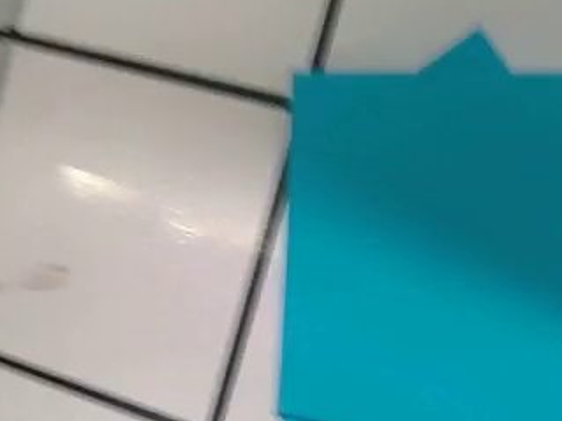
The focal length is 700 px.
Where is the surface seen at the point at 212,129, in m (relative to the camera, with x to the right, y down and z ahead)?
(-0.020, -0.023, 0.206)

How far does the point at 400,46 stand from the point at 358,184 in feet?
0.128

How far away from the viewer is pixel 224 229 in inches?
8.04

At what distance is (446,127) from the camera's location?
0.634 feet

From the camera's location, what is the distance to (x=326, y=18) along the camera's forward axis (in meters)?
0.201

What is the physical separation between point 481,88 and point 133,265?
111 mm

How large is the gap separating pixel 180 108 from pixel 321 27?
0.047 metres

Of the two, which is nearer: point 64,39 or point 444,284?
point 444,284

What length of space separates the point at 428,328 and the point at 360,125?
59 millimetres

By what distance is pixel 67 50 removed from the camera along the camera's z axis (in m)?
0.216

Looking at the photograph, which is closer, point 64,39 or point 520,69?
point 520,69

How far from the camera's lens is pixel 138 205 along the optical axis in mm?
210

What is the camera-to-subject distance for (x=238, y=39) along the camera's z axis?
8.10 inches

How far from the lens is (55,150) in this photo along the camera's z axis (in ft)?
0.708

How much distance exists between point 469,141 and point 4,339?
0.154 m

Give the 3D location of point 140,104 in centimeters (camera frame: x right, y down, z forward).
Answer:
(-4.3, -3.2, 21.1)

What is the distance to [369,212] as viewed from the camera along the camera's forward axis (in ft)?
0.645

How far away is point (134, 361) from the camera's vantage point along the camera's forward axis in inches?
8.19

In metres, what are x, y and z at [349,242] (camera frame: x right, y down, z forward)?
(0.019, 0.009, 0.197)

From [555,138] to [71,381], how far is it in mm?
157
